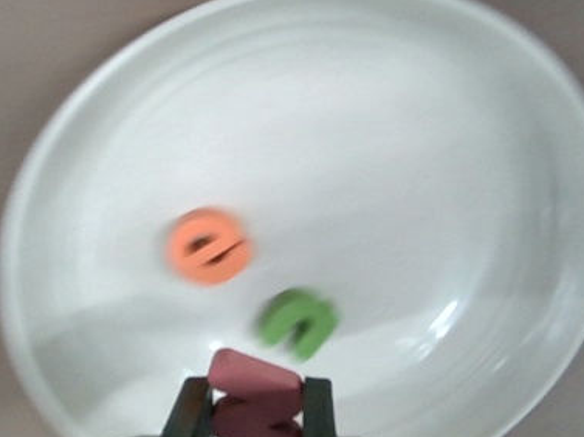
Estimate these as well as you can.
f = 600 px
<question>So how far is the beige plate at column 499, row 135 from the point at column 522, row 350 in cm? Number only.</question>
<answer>8.8</answer>
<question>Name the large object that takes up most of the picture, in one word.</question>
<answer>plate</answer>
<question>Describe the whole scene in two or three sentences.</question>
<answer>A large, glossy white dish sits on a brownish surface and fills most of the view. An orange piece shaped like a letter e and a green arch-shaped piece, possibly a letter n, lie inside it. At the bottom edge, dark gripper fingers with a reddish-pink object between them reach into view.</answer>
